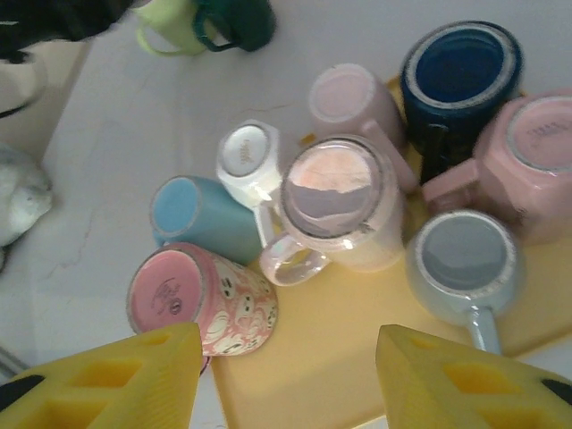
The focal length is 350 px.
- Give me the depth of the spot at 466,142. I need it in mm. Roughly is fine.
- 270 millimetres
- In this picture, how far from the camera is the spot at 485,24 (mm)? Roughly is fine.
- 253 millimetres
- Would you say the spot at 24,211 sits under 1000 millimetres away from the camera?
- yes
